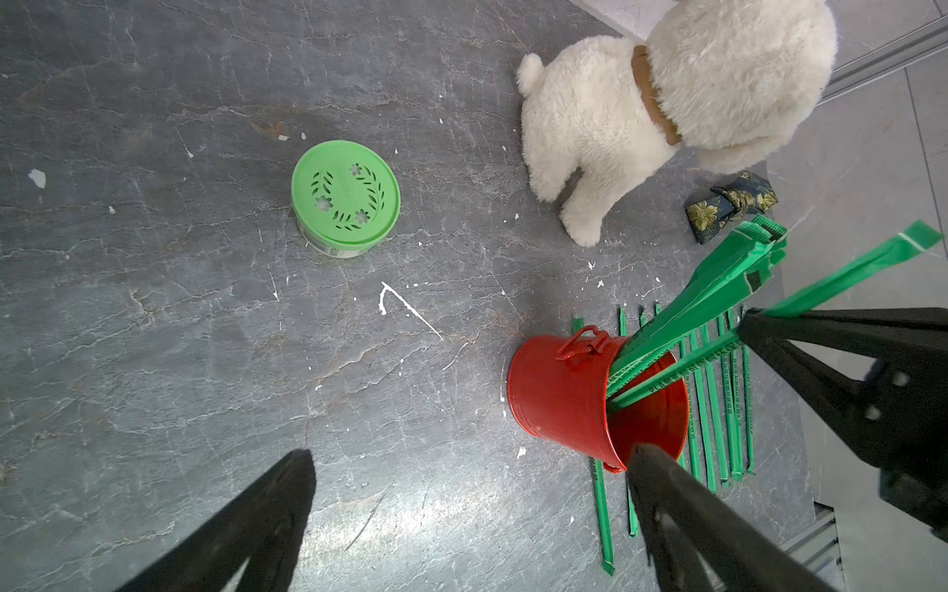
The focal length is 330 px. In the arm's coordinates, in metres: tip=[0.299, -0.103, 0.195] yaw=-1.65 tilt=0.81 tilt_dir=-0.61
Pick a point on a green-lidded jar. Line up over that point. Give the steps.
Green-lidded jar: pixel (344, 195)
Where the gripper would land: (361, 401)
Gap right in the picture ≈ -0.028 m
Gap up in the picture ≈ 0.127 m
Picture right, in the arm's axes = (cos(yaw), sin(yaw)) = (cos(-1.65), sin(-1.65)) = (-0.079, -0.997)
Picture up, in the arm's axes = (-sin(yaw), cos(yaw)) = (0.997, -0.079)
Move = gap right × picture right + gap up × picture up = -0.028 × (-0.079, -0.997) + 0.127 × (0.997, -0.079) = (0.129, 0.018) m
Target = tip + move = (0.299, -0.103) + (0.129, 0.018) = (0.428, -0.085) m
Distance to move = √(0.129² + 0.018²) = 0.130 m
Lined up before the move (within 0.02 m)? 0.130 ≥ 0.02, so no
